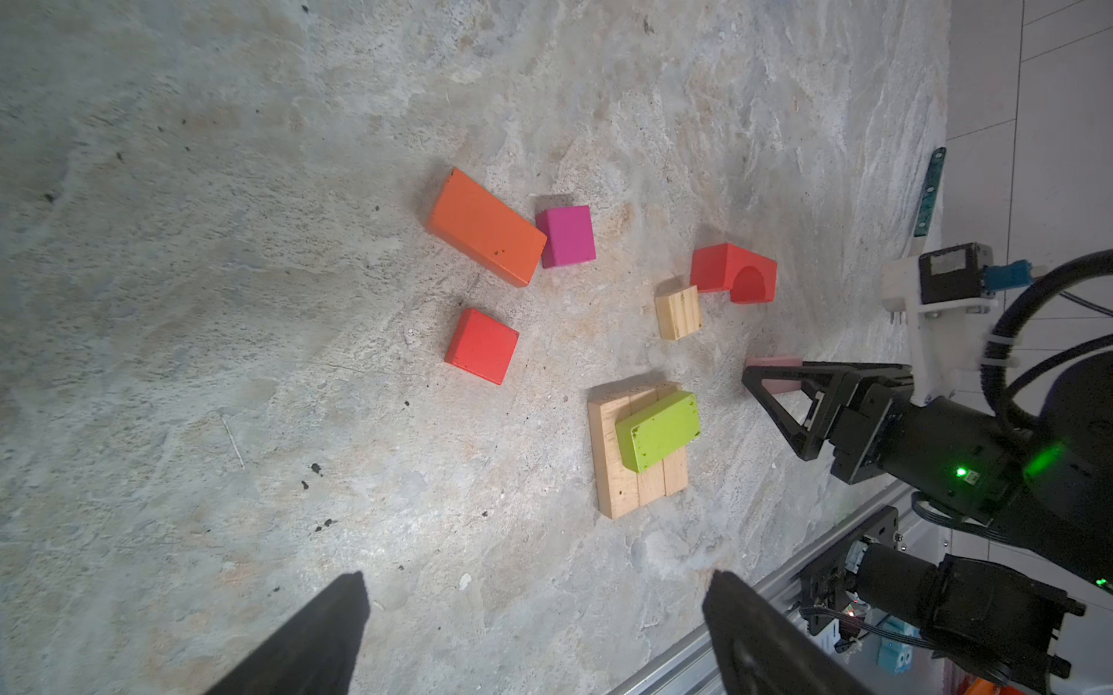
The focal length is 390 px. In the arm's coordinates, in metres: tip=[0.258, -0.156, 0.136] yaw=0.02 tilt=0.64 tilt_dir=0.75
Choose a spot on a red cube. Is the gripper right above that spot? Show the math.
Red cube: at (484, 341)
Going straight down, the gripper lands at: (413, 461)
Offset right in the image ≈ 0.033 m
Offset up in the image ≈ 0.059 m
Image right, in the arm's axes = (cos(yaw), sin(yaw)) = (cos(0.02), sin(0.02)) = (1.000, 0.020)
Image up, in the arm's axes = (-sin(yaw), cos(yaw)) = (-0.020, 1.000)
Move = offset right * image right + offset up * image up = 0.033 * (1.000, 0.020) + 0.059 * (-0.020, 1.000) = (0.032, 0.060) m
Target = tip + move = (0.258, -0.156) + (0.032, 0.060) = (0.290, -0.096) m
Distance to move = sqrt(0.032^2 + 0.060^2) = 0.068 m
Lined up (within 0.02 m)? 0.068 >= 0.02, so no
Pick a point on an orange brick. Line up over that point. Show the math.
Orange brick: at (473, 220)
Going straight down, the gripper lands at: (413, 461)
Offset right in the image ≈ 0.027 m
Offset up in the image ≈ 0.116 m
Image right, in the arm's axes = (cos(yaw), sin(yaw)) = (cos(0.02), sin(0.02)) = (1.000, 0.020)
Image up, in the arm's axes = (-sin(yaw), cos(yaw)) = (-0.020, 1.000)
Move = offset right * image right + offset up * image up = 0.027 * (1.000, 0.020) + 0.116 * (-0.020, 1.000) = (0.025, 0.117) m
Target = tip + move = (0.258, -0.156) + (0.025, 0.117) = (0.283, -0.039) m
Distance to move = sqrt(0.025^2 + 0.117^2) = 0.120 m
Already lined up (within 0.02 m)? 0.120 >= 0.02, so no
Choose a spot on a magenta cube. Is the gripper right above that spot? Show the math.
Magenta cube: at (566, 223)
Going straight down, the gripper lands at: (413, 461)
Offset right in the image ≈ 0.082 m
Offset up in the image ≈ 0.123 m
Image right, in the arm's axes = (cos(yaw), sin(yaw)) = (cos(0.02), sin(0.02)) = (1.000, 0.020)
Image up, in the arm's axes = (-sin(yaw), cos(yaw)) = (-0.020, 1.000)
Move = offset right * image right + offset up * image up = 0.082 * (1.000, 0.020) + 0.123 * (-0.020, 1.000) = (0.080, 0.125) m
Target = tip + move = (0.258, -0.156) + (0.080, 0.125) = (0.338, -0.031) m
Distance to move = sqrt(0.080^2 + 0.125^2) = 0.148 m
Lined up (within 0.02 m)? 0.148 >= 0.02, so no
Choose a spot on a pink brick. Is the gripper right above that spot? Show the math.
Pink brick: at (774, 384)
Going straight down, the gripper lands at: (413, 461)
Offset right in the image ≈ 0.293 m
Offset up in the image ≈ 0.026 m
Image right, in the arm's axes = (cos(yaw), sin(yaw)) = (cos(0.02), sin(0.02)) = (1.000, 0.020)
Image up, in the arm's axes = (-sin(yaw), cos(yaw)) = (-0.020, 1.000)
Move = offset right * image right + offset up * image up = 0.293 * (1.000, 0.020) + 0.026 * (-0.020, 1.000) = (0.292, 0.032) m
Target = tip + move = (0.258, -0.156) + (0.292, 0.032) = (0.550, -0.124) m
Distance to move = sqrt(0.292^2 + 0.032^2) = 0.294 m
Lined up (within 0.02 m)? 0.294 >= 0.02, so no
